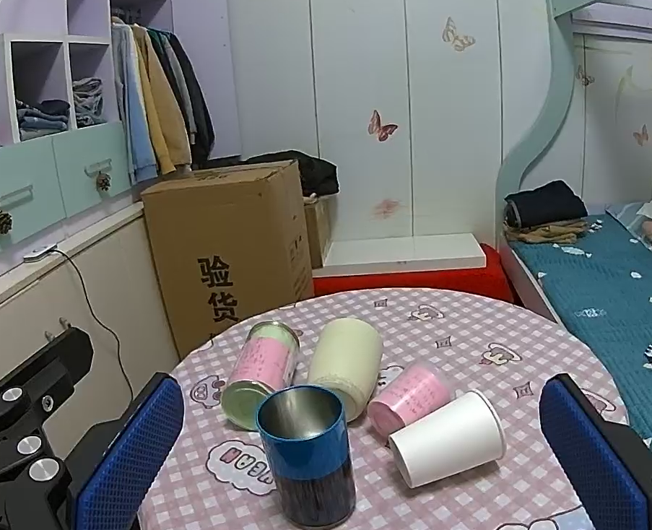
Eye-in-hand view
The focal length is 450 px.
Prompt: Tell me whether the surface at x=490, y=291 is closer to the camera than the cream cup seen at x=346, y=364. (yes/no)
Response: No

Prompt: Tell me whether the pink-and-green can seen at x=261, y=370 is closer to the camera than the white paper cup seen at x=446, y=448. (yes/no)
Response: No

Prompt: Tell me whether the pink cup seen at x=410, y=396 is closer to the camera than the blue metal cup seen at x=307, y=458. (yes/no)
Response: No

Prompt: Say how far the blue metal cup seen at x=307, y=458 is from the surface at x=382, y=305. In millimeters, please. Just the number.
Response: 428

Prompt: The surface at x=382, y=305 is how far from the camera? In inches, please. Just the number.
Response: 28

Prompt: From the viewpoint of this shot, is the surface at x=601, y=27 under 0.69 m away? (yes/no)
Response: No

